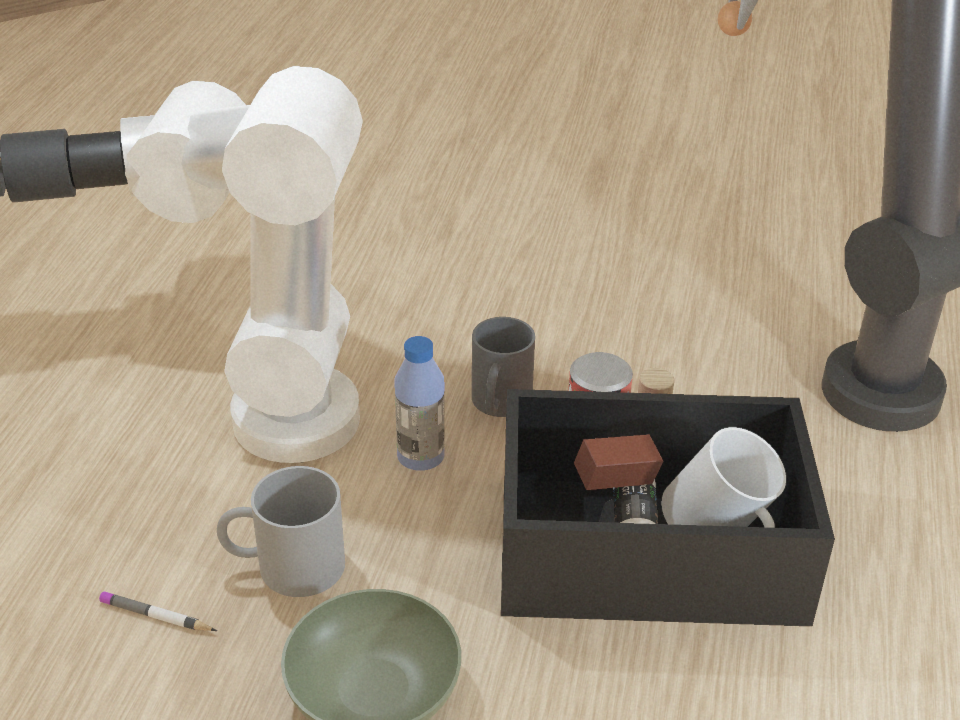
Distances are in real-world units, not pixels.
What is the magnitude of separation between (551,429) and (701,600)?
0.787 feet

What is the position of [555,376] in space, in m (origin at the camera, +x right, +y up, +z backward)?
(0.090, -0.020, -1.552)

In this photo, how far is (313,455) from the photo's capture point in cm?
142.2

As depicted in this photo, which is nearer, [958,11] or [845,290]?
[958,11]

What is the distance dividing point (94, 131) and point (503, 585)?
114.3 cm

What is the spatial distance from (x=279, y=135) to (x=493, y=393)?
0.395 meters

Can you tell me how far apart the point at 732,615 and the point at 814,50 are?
1335 mm

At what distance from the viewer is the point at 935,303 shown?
55.39 inches

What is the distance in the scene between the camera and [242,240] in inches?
69.91

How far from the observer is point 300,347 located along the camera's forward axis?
1.335 metres

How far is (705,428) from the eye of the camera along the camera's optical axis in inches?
53.22

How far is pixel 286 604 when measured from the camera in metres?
1.268

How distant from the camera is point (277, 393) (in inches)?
54.25

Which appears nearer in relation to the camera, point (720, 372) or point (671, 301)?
point (720, 372)

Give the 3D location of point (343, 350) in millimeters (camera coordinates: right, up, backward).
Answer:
(-166, 12, -1586)

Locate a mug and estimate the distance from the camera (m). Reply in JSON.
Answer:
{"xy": [717, 497], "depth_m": 1.249}

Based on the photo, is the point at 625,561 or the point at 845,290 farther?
the point at 845,290

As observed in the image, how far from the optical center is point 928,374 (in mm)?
1507
